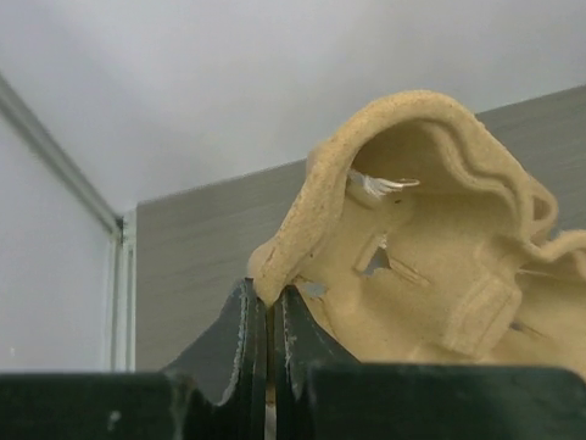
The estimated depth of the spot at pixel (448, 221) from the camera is 16.8 centimeters.
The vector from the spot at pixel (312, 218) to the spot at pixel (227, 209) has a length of 69.0 centimeters.
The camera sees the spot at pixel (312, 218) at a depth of 12.3 centimeters.
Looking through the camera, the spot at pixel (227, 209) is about 80.3 centimeters away.
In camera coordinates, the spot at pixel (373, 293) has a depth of 17.6 centimeters.
